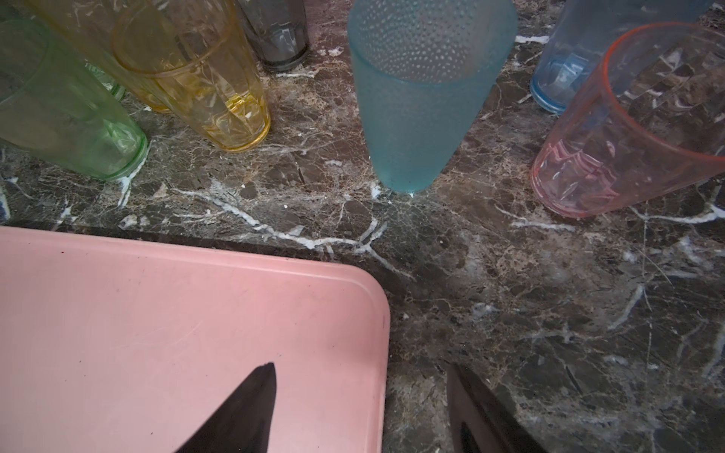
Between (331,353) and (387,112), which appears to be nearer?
(387,112)

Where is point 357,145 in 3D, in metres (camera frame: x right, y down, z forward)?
(-0.002, -0.077, 0.240)

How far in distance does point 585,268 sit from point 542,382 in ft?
0.284

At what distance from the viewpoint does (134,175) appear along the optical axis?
24.8cm

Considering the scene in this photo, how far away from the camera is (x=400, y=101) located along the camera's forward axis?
12.0 centimetres

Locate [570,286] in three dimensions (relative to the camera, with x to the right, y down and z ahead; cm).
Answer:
(15.6, 3.6, 18.8)

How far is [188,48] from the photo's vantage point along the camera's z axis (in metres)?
0.213

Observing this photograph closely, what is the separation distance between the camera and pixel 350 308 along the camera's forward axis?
0.191 meters

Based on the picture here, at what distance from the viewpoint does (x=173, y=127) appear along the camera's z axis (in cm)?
26.3

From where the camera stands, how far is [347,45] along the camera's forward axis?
0.923ft

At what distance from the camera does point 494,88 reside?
24.9cm

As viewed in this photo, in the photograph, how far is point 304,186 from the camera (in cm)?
23.0

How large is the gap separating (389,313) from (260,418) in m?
0.123

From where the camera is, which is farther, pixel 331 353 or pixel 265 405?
pixel 331 353

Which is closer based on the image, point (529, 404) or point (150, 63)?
point (529, 404)

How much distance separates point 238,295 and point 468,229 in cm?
19.0

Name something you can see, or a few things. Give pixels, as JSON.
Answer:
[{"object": "pink glass", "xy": [628, 137]}, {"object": "teal glass", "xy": [424, 98]}]

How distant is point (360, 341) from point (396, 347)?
0.086ft
